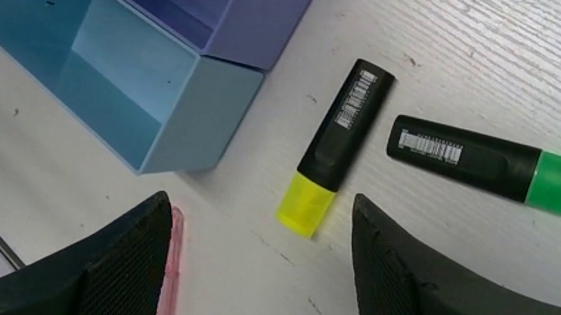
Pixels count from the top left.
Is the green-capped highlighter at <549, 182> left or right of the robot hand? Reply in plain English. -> Relative to the end effector, the green-capped highlighter at <549, 182> falls on the right.
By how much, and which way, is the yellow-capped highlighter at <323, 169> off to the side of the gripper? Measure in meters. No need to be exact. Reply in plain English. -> Laterally, the yellow-capped highlighter at <323, 169> lies away from the gripper tips by 0.03 m right.
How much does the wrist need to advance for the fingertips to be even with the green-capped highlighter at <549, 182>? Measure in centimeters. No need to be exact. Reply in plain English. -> Measured along the approach axis, the fingertips are short of the green-capped highlighter at <549, 182> by 6 cm.
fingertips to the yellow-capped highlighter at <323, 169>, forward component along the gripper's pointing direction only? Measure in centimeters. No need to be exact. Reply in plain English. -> The gripper's remaining advance to be level with the yellow-capped highlighter at <323, 169> is 9 cm.
